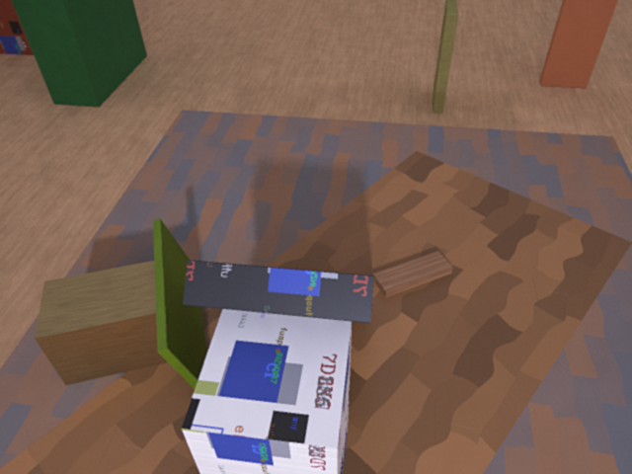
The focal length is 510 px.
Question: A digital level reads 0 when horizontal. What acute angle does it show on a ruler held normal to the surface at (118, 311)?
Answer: 90 degrees

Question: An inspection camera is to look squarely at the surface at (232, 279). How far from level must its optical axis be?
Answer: 49 degrees

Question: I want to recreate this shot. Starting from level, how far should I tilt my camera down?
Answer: 43 degrees

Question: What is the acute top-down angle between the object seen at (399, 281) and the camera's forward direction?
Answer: 68 degrees

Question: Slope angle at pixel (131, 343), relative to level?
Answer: 90 degrees

